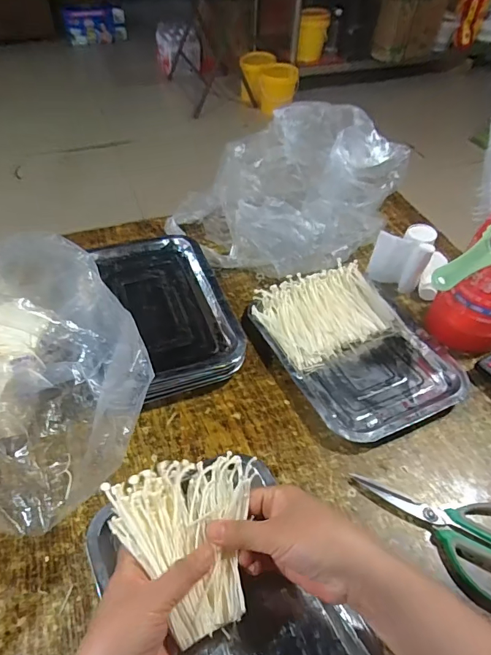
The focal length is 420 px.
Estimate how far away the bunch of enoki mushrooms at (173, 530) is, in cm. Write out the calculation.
Endpoints: (179, 460), (181, 651)
Actual span ≈ 14.7 cm
Span in pixels = √((181 - 179)² + (651 - 460)²) = 191 px
Depth = focal length · actual span / span in pixels = 420 · 14.7 / 191 = 32.3 cm
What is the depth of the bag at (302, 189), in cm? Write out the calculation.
Endpoints: (349, 104), (219, 267)
Actual span ≈ 31.9 cm
Span in pixels = √((349 - 219)² + (267 - 104)²) = 208 px
Depth = focal length · actual span / span in pixels = 420 · 31.9 / 208 = 64.4 cm
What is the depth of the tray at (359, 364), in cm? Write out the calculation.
Endpoints: (297, 275), (409, 428)
Actual span ≈ 23.9 cm
Span in pixels = √((409 - 297)² + (428 - 275)²) = 190 px
Depth = focal length · actual span / span in pixels = 420 · 23.9 / 190 = 52.8 cm
